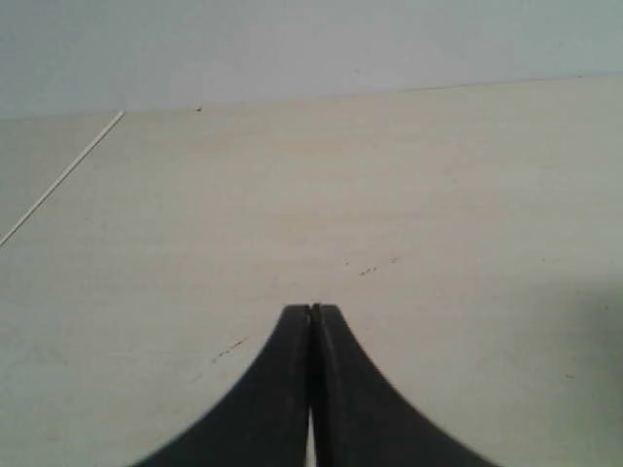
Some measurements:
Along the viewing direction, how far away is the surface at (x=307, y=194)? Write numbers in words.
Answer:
Forty-eight centimetres
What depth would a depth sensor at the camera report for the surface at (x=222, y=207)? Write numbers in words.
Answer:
Forty-eight centimetres
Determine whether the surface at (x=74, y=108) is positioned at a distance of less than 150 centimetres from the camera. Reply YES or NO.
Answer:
YES
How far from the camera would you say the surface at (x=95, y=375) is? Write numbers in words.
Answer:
Thirty-three centimetres
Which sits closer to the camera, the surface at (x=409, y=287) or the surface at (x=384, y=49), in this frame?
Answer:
The surface at (x=409, y=287)
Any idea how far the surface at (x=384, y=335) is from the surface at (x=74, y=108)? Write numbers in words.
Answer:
Fifty-nine centimetres
